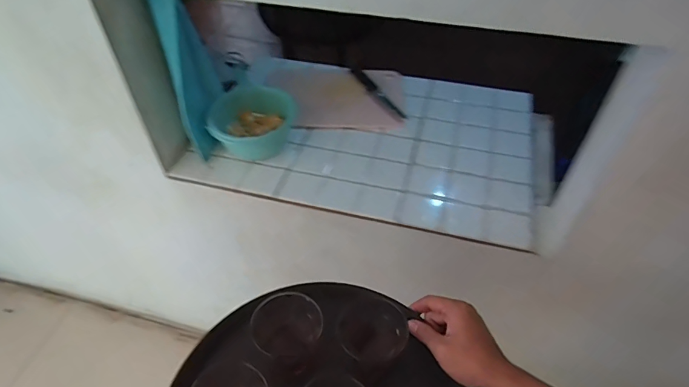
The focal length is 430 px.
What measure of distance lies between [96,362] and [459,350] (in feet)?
4.877

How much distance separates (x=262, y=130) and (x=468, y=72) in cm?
55.0

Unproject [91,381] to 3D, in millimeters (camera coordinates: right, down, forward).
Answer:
(-865, 643, 1472)

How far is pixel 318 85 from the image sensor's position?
1113 millimetres

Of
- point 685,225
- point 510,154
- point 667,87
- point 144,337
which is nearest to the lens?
point 667,87

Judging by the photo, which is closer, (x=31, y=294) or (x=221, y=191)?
(x=221, y=191)

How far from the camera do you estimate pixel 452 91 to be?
108.5 centimetres

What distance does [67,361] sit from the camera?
1.495m

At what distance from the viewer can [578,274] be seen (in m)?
0.890

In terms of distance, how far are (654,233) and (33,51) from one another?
1.118 meters

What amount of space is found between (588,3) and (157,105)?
78.0 cm

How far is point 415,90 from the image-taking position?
3.498 feet

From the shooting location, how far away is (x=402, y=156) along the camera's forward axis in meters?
0.939

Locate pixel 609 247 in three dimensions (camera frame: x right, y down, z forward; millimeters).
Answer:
(499, 102, 809)

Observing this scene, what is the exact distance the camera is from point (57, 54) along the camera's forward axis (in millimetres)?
739

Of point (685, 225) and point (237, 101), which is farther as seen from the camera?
point (237, 101)

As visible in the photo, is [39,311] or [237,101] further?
[39,311]

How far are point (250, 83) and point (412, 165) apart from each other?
0.416 m

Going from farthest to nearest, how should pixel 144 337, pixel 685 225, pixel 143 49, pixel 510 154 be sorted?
pixel 144 337
pixel 510 154
pixel 143 49
pixel 685 225

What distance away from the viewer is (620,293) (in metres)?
0.855

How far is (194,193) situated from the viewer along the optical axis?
93.4 centimetres

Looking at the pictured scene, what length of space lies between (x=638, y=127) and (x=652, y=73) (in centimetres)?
12.1

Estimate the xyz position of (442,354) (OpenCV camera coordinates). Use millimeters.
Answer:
(114, 187, 500)
